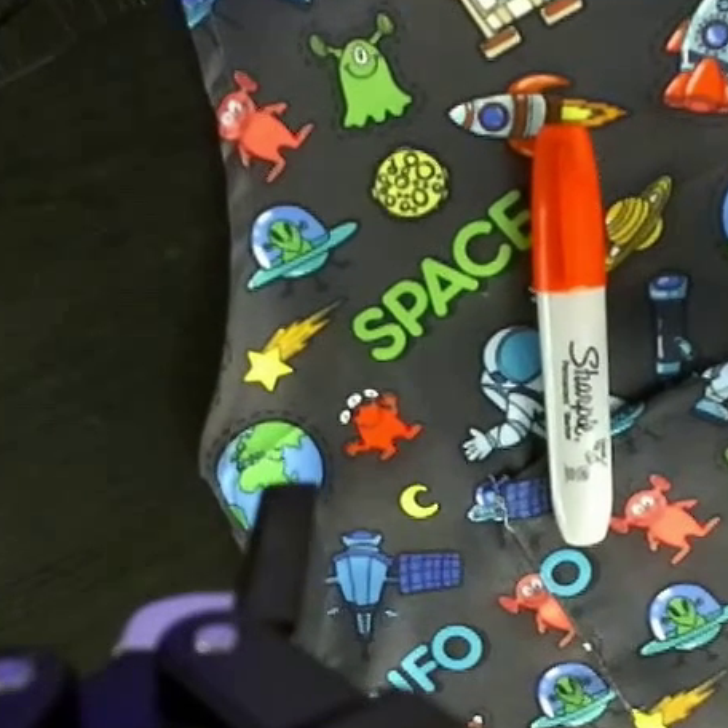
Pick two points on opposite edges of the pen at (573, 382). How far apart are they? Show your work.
Actual size ≈ 13.8 cm
Opposite edges: (565, 123), (578, 544)
Size in pixels = √((578 - 565)² + (544 - 123)²) = 421 px
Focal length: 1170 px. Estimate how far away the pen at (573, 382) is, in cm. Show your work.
Distance from the camera = focal length · actual size / size in pixels = 1170 · 13.8 / 421 = 38.4 cm
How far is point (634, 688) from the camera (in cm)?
42.3
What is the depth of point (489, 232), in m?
0.377
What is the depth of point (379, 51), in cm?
36.3
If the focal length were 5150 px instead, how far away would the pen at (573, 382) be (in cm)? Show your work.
Distance from the camera = focal length · actual size / size in pixels = 5150 · 13.8 / 421 = 168.8 cm
